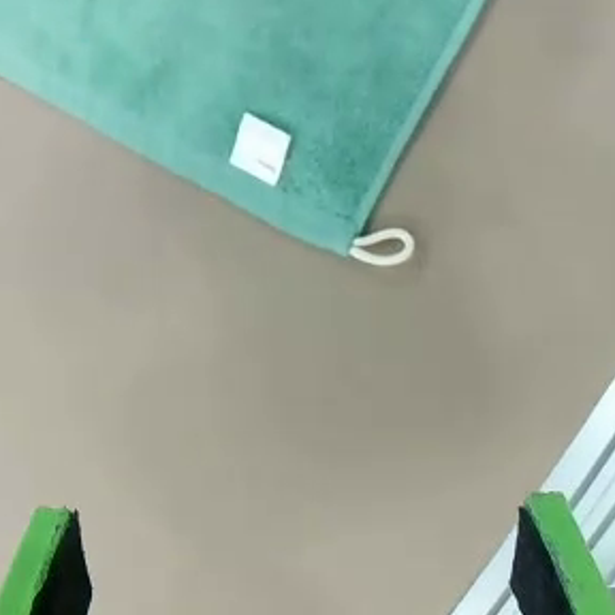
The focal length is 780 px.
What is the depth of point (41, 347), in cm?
48.1
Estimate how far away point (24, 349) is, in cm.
48.5
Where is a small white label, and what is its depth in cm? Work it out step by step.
Location: (263, 146)
Opposite edges: (235, 136), (283, 160)
Span in the image = √((283 - 235)² + (160 - 136)²) = 54 px
True span ≈ 3.1 cm
Depth = focal length × true span / span in the image = 780 × 3.1 / 54 = 44.8 cm
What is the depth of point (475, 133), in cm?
38.7
